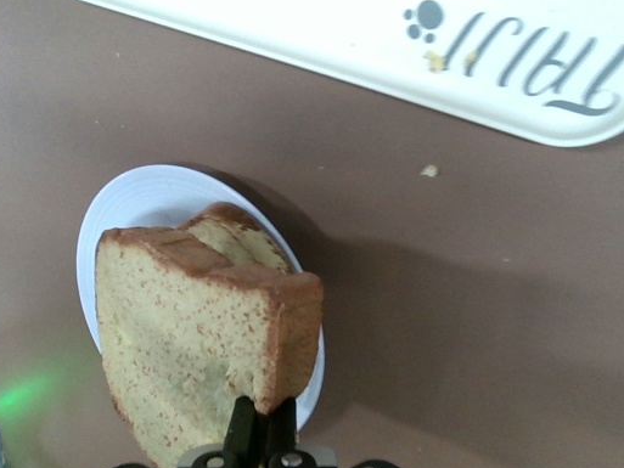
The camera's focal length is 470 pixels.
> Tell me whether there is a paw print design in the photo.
Yes, there is a grey paw print on the white item at the top.
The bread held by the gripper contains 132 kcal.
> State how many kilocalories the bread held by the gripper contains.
The bread held by the gripper contains 132 kcal.
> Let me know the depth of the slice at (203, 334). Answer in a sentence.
Looking through the camera, the slice at (203, 334) is about 6.7 inches away.
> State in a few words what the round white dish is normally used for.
Serving or holding food
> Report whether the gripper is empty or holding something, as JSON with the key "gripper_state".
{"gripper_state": "holding something"}
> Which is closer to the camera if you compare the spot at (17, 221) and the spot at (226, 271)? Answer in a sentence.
Between the spot at (17, 221) and the spot at (226, 271), the one more in the foreground is the spot at (226, 271).
